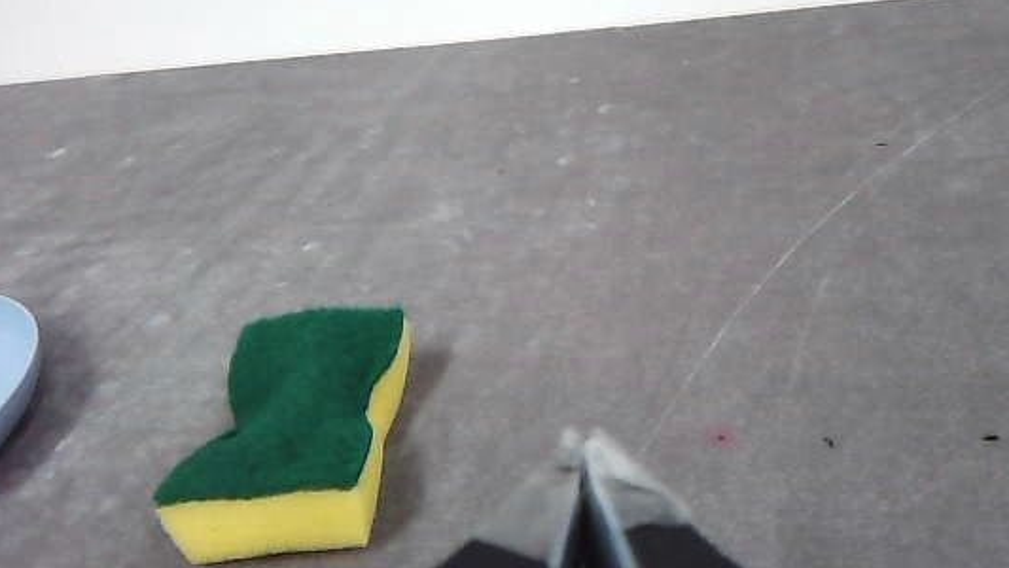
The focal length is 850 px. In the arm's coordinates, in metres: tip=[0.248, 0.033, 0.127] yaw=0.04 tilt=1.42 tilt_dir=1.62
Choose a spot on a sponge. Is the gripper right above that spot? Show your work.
Sponge: at (286, 481)
Spot straight below the gripper: below the picture
Offset right in the picture ≈ -0.101 m
Offset up in the picture ≈ 0.103 m
Picture right, in the arm's axes = (cos(yaw), sin(yaw)) = (cos(0.04), sin(0.04)) = (0.999, 0.040)
Picture up, in the arm's axes = (-sin(yaw), cos(yaw)) = (-0.040, 0.999)
Move = offset right * picture right + offset up * picture up = -0.101 * (0.999, 0.040) + 0.103 * (-0.040, 0.999) = (-0.105, 0.099) m
New position = tip + move = (0.248, 0.033) + (-0.105, 0.099) = (0.143, 0.132) m
Length of the move = sqrt((-0.105)^2 + 0.099^2) = 0.144 m
Lined up (within 0.02 m)? 0.144 >= 0.02, so no
